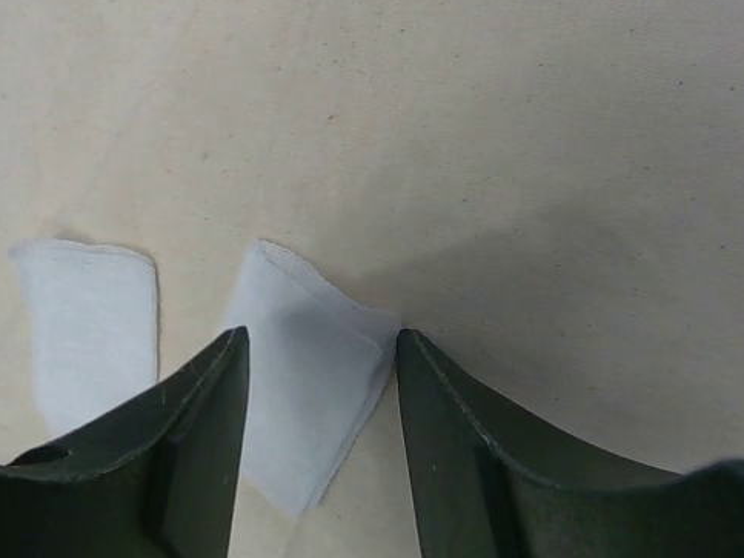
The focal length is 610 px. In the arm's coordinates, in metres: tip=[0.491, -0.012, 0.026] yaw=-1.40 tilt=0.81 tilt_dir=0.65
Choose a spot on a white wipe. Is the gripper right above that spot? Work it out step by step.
White wipe: pixel (91, 294)
Going straight down, the gripper lands at: (334, 337)
Offset right in the image ~ -0.083 m
Offset up in the image ~ 0.004 m
Image right, in the arm's axes = (cos(yaw), sin(yaw)) = (cos(-1.40), sin(-1.40)) = (0.170, -0.985)
Image up, in the arm's axes = (-sin(yaw), cos(yaw)) = (0.985, 0.170)
Move = offset right * image right + offset up * image up = -0.083 * (0.170, -0.985) + 0.004 * (0.985, 0.170) = (-0.010, 0.082) m
Target = tip + move = (0.491, -0.012) + (-0.010, 0.082) = (0.481, 0.070) m
Length of the move = sqrt((-0.010)**2 + 0.082**2) = 0.083 m
Lined up (within 0.02 m)? 0.083 >= 0.02, so no
